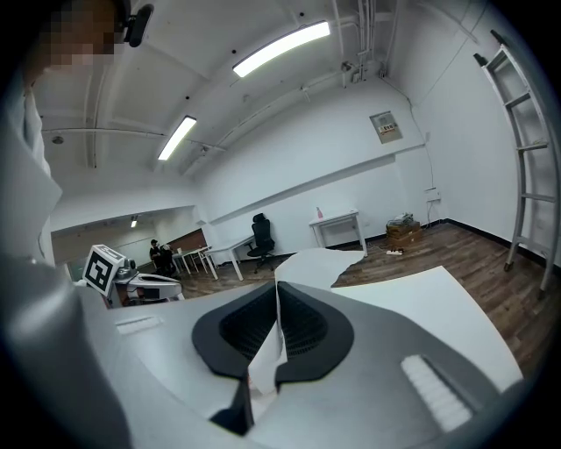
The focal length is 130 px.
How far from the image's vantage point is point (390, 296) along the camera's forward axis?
0.261m

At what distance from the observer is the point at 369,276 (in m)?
1.262

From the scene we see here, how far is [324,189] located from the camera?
213.9 centimetres

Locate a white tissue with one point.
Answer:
[321, 264]

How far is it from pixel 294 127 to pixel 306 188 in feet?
3.658

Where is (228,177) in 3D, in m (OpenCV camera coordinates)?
(-1.204, -0.976, 2.805)

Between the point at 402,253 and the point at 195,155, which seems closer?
the point at 402,253

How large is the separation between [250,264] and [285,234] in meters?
1.161

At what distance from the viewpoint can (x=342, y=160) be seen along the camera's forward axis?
6.124 feet

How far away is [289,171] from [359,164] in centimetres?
117.1

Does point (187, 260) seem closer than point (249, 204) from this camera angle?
No

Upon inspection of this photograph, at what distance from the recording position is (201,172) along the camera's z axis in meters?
3.150

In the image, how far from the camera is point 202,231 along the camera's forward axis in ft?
11.421

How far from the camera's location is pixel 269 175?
2.408 meters

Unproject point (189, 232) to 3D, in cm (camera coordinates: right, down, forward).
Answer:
(-305.5, 41.3, 388.4)

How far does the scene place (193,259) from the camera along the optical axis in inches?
139.63

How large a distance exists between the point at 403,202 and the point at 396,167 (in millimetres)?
546
